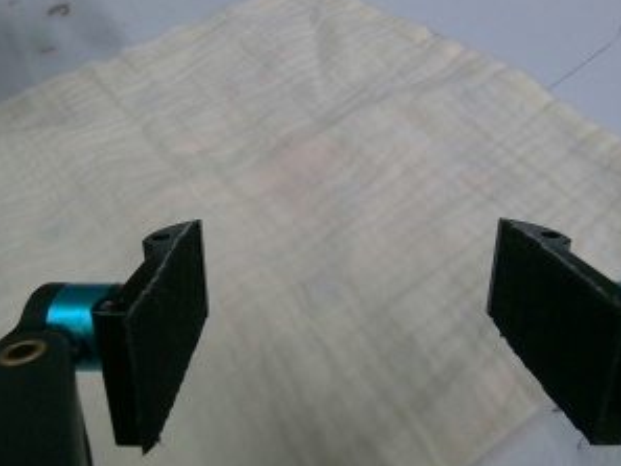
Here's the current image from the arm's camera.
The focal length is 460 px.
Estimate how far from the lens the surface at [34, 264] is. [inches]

7.4 inches

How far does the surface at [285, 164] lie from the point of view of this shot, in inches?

8.1 inches

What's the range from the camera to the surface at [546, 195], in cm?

18.0 centimetres

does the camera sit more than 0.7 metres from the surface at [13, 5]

no

